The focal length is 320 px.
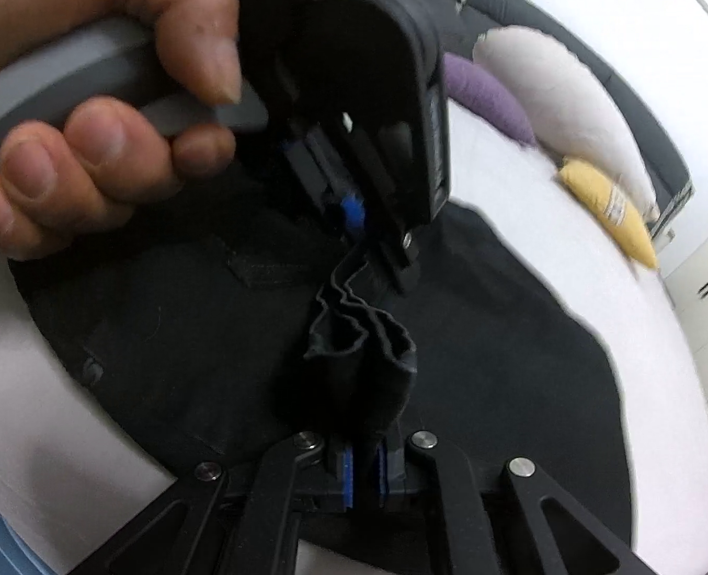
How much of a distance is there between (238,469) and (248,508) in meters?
0.02

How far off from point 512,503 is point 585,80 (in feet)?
4.80

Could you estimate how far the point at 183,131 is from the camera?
0.08 metres

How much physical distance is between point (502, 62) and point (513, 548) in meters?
1.42

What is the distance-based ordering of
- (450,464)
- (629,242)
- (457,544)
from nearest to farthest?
(457,544), (450,464), (629,242)

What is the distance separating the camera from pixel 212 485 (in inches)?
2.38

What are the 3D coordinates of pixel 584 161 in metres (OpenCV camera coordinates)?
(0.854, -0.472, 0.907)

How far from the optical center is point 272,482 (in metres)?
0.06

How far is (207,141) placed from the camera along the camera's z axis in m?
0.08

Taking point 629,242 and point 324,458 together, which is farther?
point 629,242

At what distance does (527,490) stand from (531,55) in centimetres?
142.8

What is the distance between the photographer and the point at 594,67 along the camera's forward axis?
1.03m

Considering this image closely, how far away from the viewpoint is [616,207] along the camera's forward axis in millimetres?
692

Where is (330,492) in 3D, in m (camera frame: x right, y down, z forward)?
(-0.006, 0.049, 0.066)

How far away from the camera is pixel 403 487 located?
6.7cm

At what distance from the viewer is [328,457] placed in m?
0.08

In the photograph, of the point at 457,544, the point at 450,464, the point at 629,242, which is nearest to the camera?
the point at 457,544

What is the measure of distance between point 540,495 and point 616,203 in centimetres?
102.0

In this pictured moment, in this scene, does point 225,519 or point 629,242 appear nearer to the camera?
point 225,519

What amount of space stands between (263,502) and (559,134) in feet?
4.37

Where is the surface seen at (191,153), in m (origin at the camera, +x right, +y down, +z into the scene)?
(-0.046, -0.038, 0.078)

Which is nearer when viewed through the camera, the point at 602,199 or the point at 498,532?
the point at 498,532

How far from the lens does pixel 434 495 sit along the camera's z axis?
6.2 cm
